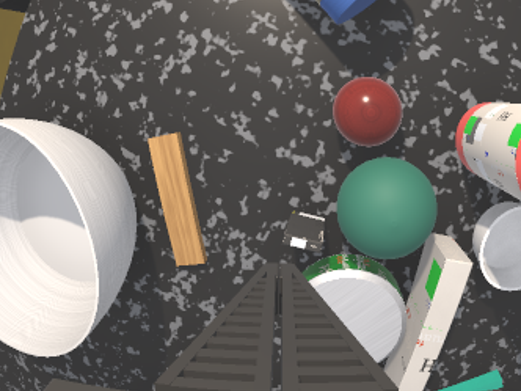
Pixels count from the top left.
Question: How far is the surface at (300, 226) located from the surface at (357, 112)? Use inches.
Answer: About 3.1 inches

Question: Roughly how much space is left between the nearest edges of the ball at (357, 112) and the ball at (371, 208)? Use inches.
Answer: About 0.3 inches

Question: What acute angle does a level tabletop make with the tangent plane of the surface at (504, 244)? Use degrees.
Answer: About 0°

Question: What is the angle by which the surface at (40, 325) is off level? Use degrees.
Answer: About 83°

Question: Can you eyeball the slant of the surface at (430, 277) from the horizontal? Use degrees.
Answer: About 90°

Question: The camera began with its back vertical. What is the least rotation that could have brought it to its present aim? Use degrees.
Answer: About 73°

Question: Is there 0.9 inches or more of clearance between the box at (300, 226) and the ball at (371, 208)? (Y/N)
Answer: N

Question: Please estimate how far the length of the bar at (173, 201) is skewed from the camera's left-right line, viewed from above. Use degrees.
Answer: About 80°

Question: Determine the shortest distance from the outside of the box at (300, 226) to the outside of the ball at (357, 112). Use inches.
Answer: About 2.3 inches

